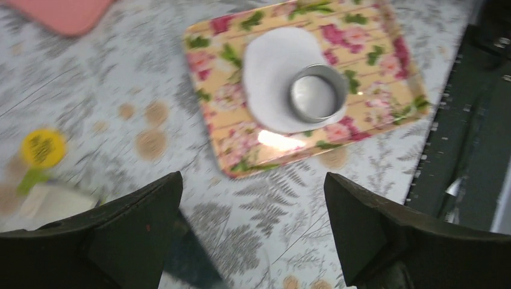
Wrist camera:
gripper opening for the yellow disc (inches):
2.1
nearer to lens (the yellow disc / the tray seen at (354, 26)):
yellow disc
